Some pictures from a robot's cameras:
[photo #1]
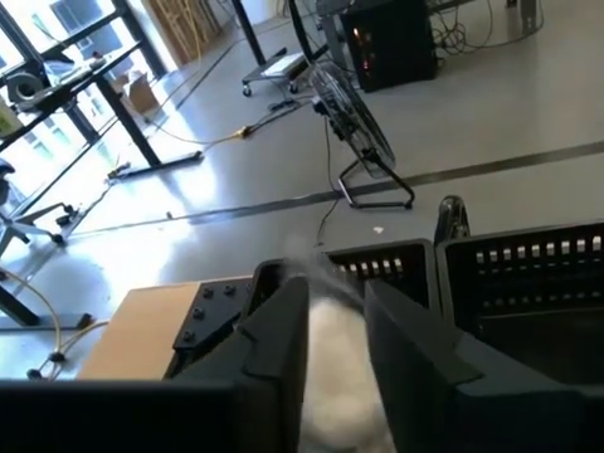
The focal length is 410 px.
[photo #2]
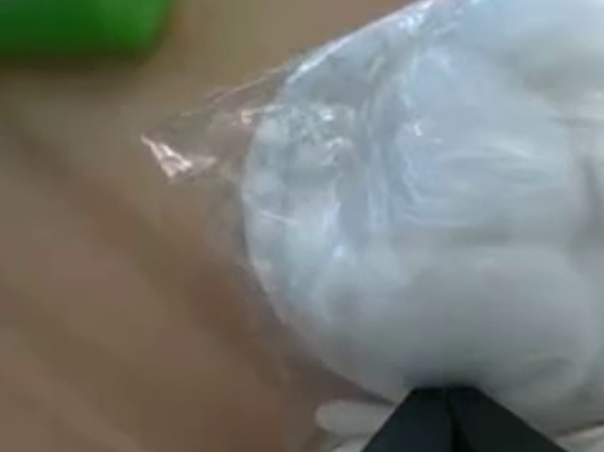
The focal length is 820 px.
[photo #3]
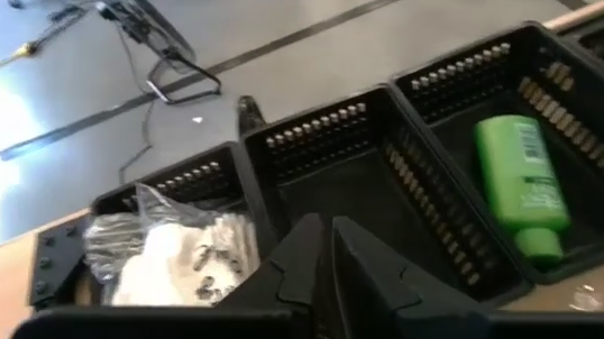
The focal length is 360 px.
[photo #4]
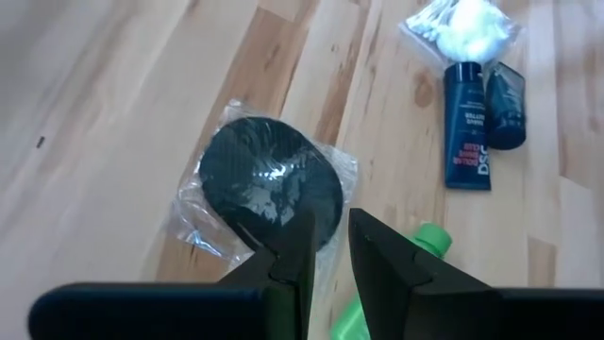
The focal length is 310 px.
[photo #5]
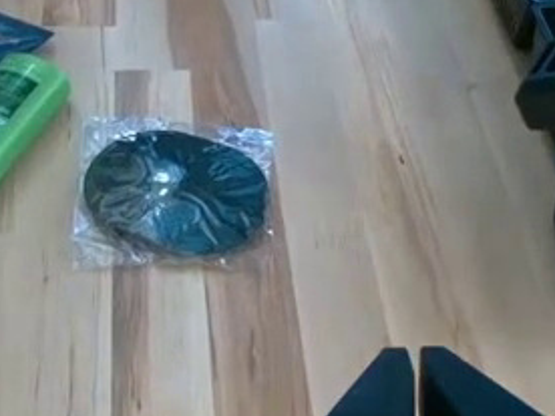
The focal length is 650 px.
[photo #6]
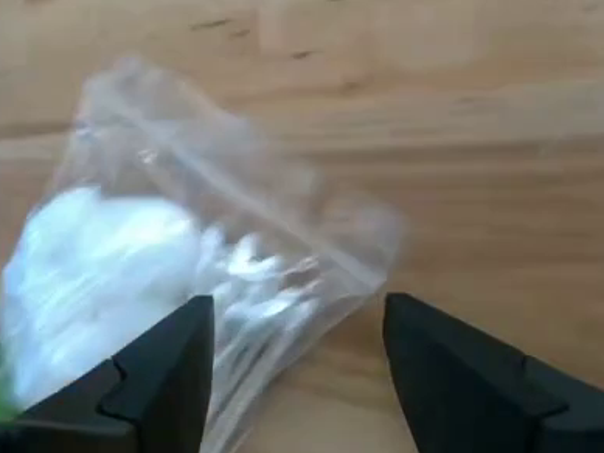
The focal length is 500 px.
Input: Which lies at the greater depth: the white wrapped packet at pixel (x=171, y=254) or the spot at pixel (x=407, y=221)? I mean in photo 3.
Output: The spot at pixel (x=407, y=221) sits farther back.
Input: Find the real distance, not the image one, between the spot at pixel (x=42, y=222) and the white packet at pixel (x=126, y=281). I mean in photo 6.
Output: It's about 0.04 metres.
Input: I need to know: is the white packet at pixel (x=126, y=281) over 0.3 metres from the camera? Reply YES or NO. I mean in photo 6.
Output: NO
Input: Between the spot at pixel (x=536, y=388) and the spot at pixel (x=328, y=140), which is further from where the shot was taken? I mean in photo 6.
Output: The spot at pixel (x=328, y=140) is further away.
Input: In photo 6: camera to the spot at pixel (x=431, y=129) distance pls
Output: Maybe 0.12 metres.
